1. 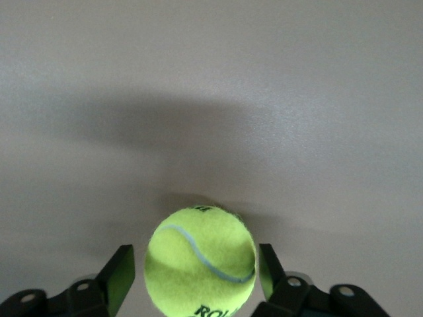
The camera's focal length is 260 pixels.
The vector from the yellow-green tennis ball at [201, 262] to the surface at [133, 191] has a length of 3 in.
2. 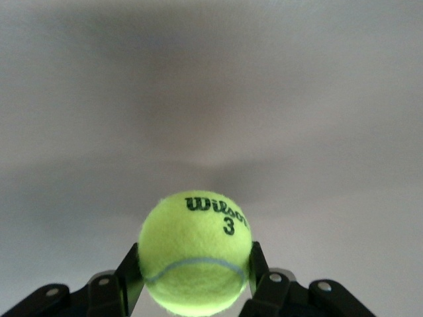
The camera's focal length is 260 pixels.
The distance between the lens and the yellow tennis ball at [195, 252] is 5 in.
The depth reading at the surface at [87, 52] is 6 in.
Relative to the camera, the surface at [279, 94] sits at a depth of 7 in.
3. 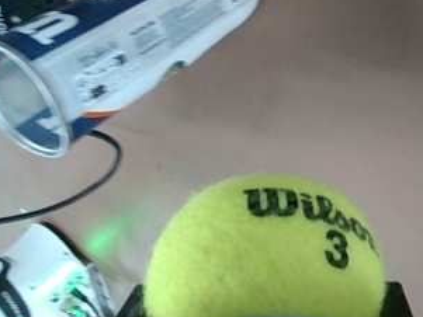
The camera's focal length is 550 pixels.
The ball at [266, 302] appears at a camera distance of 5 in.
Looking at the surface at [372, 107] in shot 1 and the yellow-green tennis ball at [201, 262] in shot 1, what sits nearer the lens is the yellow-green tennis ball at [201, 262] in shot 1.
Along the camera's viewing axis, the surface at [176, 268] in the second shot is 5 in out.
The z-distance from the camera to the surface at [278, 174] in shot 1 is 7 in.
